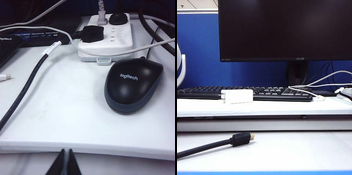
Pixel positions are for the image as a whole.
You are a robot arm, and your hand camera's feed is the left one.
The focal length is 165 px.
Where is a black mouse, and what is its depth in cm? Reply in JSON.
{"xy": [132, 85], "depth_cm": 18.7}
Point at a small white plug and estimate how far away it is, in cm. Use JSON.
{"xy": [0, 76], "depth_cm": 26.5}
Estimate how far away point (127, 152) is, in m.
0.164
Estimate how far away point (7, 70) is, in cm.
29.1
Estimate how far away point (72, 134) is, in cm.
17.7
